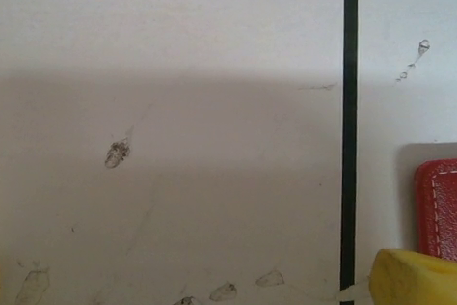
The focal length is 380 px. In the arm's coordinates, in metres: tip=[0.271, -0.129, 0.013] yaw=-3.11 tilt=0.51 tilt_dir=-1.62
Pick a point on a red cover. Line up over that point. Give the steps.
Red cover: pixel (446, 182)
Going straight down, the gripper lands at: (182, 257)
Gap right in the picture ≈ 0.069 m
Gap up in the picture ≈ 0.020 m
Picture right, in the arm's axes = (cos(yaw), sin(yaw)) = (cos(-3.11), sin(-3.11)) = (-1.000, -0.032)
Picture up, in the arm's axes = (-sin(yaw), cos(yaw)) = (0.032, -1.000)
Move = gap right * picture right + gap up * picture up = 0.069 * (-1.000, -0.032) + 0.020 * (0.032, -1.000) = (-0.068, -0.022) m
Goal = tip + move = (0.271, -0.129) + (-0.068, -0.022) = (0.203, -0.151) m
Distance to move = sqrt((-0.068)^2 + (-0.022)^2) = 0.071 m
Lined up before the move (within 0.02 m)? 0.071 >= 0.02, so no
